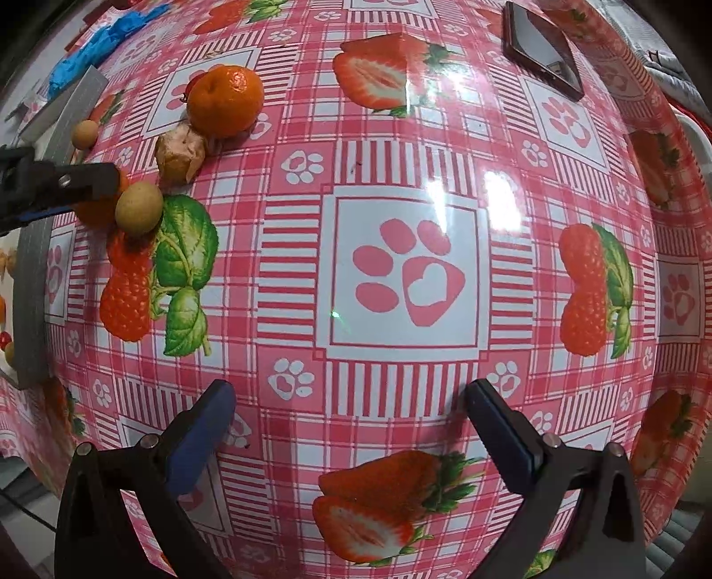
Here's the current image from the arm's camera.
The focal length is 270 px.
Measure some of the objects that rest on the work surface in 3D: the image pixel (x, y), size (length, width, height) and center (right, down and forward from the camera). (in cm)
- beige ginger piece: [180, 152], [3.0, 2.4, 2.4], [-8.2, -6.6, 10.4] cm

